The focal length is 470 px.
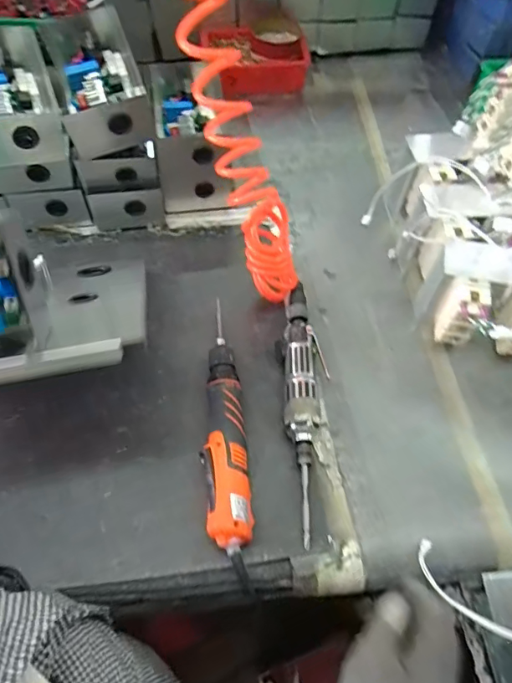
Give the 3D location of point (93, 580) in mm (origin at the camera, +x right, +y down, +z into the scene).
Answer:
(-164, 241, 478)

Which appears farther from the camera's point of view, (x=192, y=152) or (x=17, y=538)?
(x=192, y=152)

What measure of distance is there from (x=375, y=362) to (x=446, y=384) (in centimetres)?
9.4

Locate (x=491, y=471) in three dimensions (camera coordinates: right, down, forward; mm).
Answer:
(273, 151, 550)

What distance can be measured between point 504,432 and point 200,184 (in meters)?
0.54

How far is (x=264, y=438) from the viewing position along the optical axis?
21.97 inches

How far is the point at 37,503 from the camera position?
52.0 cm

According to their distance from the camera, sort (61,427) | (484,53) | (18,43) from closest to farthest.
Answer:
(61,427) → (18,43) → (484,53)

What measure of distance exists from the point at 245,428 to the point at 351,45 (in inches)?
35.42

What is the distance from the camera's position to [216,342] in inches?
24.19

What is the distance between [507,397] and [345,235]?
1.082 feet

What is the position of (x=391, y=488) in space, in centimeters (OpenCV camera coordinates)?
(15.5, 16.7, 53.9)

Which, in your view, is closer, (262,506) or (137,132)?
(262,506)

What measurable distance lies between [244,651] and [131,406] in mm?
845

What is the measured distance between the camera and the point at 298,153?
850 millimetres

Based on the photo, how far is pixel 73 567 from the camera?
484 millimetres

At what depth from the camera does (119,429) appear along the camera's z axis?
565 millimetres

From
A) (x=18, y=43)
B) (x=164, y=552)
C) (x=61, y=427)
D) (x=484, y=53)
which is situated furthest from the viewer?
(x=484, y=53)

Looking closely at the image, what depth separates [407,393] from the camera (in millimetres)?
600

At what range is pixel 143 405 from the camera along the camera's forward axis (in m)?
0.58

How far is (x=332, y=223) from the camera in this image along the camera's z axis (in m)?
0.76

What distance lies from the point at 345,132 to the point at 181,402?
2.015 feet

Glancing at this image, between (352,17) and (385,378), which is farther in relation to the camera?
(352,17)
